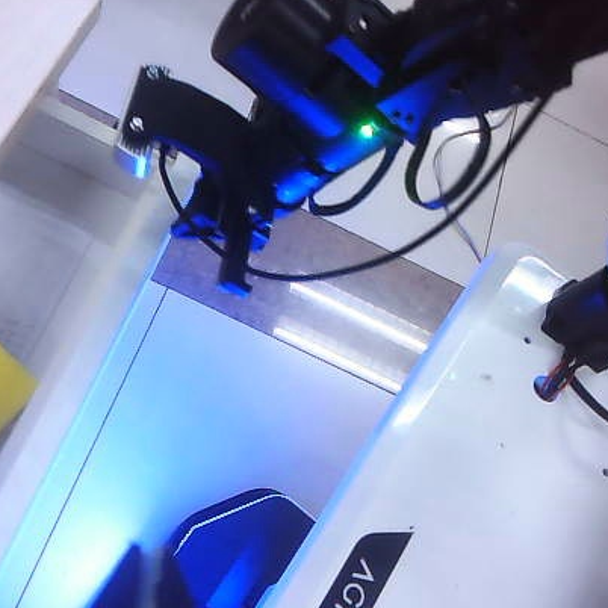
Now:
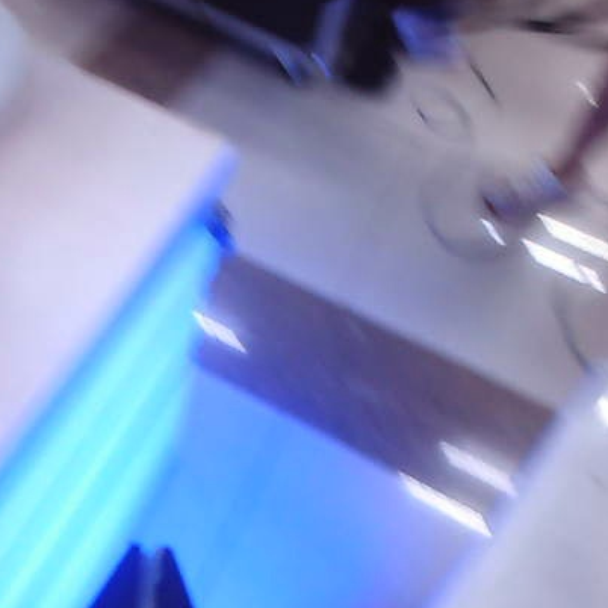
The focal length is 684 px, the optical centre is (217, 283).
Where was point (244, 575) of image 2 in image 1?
[132, 448]
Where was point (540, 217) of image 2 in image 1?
hidden
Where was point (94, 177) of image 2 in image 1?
out of view
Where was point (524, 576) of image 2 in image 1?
[413, 481]
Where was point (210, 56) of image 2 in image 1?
out of view
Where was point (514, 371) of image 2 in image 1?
[391, 235]
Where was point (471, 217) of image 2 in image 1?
hidden
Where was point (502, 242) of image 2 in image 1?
hidden
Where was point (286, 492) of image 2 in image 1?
[172, 366]
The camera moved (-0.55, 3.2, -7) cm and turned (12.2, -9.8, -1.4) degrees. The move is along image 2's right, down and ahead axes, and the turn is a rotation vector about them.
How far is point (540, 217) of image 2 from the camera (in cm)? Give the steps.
Same point in image 1: hidden, so can't triangulate
Depth ≈ 176.7 cm
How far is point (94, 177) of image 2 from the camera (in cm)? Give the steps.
Same point in image 1: out of view, so can't triangulate
Depth ≈ 62.6 cm
